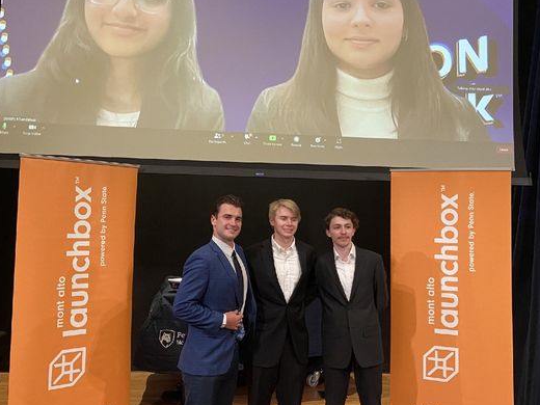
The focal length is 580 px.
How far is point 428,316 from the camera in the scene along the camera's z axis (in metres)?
3.38

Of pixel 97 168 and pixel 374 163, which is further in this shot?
pixel 374 163

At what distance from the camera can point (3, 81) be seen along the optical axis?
384 centimetres

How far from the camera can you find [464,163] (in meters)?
4.00

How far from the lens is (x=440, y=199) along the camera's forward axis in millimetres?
3393

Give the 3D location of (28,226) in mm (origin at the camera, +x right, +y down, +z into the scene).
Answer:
(-1271, 127, 3087)

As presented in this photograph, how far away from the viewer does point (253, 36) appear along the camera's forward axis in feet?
13.3

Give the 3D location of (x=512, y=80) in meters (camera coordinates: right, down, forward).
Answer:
(1.72, -0.87, 4.05)

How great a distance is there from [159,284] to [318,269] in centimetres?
256

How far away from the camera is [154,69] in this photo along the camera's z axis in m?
3.98

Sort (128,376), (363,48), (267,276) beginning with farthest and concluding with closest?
(363,48) → (128,376) → (267,276)

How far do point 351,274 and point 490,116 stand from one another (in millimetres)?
1757

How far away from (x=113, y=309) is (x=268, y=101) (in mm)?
1721

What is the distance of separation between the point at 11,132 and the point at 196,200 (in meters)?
1.88

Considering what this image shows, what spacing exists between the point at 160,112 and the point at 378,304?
195cm

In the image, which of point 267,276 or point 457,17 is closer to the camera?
point 267,276

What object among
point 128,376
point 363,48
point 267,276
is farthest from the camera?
point 363,48

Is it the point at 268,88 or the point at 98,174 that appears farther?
the point at 268,88

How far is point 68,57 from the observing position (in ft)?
12.8

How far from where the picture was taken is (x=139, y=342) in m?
4.29

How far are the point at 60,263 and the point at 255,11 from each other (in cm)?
215

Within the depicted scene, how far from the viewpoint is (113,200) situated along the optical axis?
3.40m

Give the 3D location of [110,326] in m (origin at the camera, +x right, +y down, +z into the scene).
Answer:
(-0.91, 0.71, 3.36)
